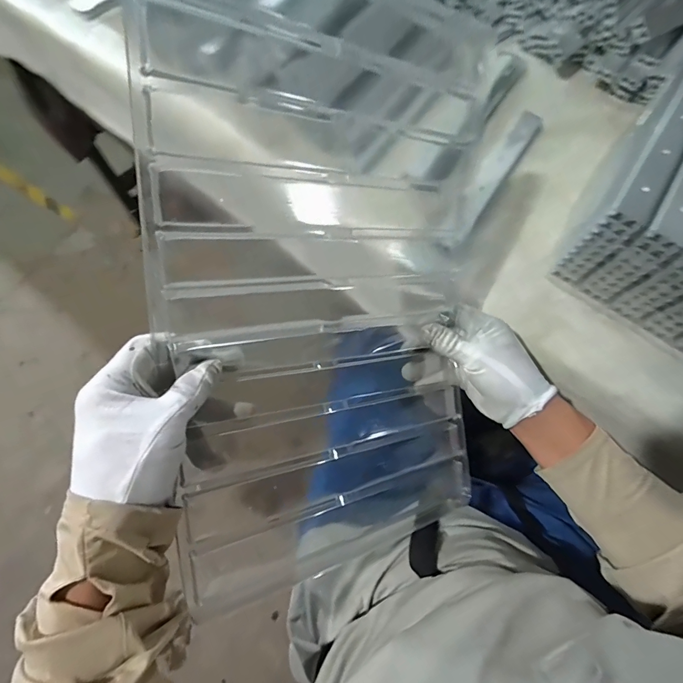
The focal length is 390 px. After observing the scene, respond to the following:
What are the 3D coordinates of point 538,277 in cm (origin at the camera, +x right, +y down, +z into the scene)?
(23.0, -7.5, 45.0)

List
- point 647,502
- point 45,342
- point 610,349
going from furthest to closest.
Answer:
point 45,342 > point 610,349 > point 647,502

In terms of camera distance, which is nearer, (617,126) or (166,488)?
(166,488)

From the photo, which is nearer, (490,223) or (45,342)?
(490,223)

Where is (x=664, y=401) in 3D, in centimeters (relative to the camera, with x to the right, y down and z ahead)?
(34.0, 6.3, 40.6)

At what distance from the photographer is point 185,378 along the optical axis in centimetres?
27.8

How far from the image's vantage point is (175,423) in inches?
9.93

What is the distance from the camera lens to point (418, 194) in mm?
455

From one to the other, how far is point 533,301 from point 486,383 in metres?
0.134

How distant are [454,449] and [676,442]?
226 millimetres

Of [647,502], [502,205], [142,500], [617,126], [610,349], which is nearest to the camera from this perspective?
[142,500]

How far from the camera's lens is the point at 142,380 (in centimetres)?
26.6

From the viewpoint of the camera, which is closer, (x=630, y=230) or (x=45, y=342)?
(x=630, y=230)

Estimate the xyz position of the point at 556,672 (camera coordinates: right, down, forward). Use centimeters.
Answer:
(12.4, 19.1, 22.3)

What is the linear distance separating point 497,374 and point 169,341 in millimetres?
282

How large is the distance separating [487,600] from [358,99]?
0.504m

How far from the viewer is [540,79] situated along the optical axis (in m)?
0.552

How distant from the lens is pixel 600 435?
347mm

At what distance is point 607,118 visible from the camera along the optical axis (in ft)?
1.753

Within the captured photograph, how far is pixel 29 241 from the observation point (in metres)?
1.234

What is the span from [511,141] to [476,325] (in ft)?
0.935

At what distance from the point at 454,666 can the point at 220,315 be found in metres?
0.436

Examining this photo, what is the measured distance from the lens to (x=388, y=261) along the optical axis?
0.508 metres
